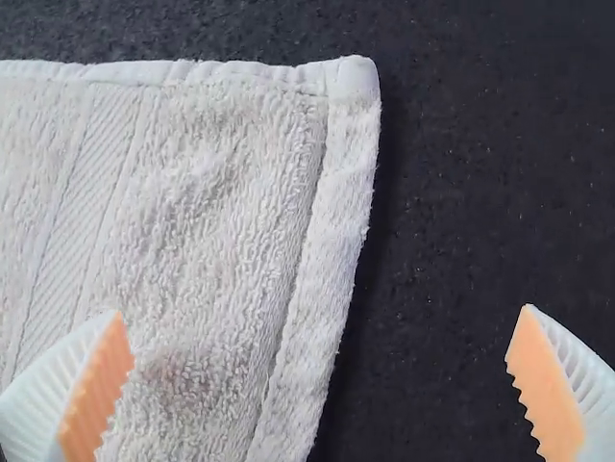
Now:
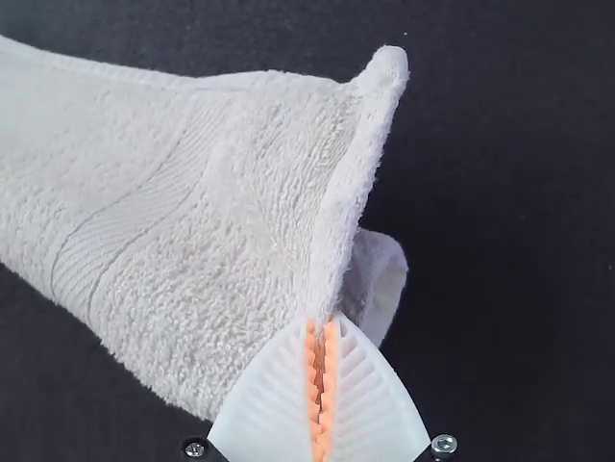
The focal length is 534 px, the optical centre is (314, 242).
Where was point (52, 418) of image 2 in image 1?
out of view
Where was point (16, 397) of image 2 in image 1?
out of view
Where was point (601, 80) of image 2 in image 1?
out of view
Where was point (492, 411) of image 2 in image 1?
out of view
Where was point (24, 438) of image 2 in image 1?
out of view
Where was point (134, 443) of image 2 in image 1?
out of view
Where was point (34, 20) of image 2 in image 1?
out of view
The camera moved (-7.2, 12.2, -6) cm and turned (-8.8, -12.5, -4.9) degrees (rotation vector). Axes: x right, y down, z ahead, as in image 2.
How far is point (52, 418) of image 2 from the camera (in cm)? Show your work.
Same point in image 1: out of view, so can't triangulate
Depth by eye ≈ 23.5 cm
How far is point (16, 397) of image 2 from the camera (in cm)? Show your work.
Same point in image 1: out of view, so can't triangulate
Depth by eye ≈ 24.8 cm
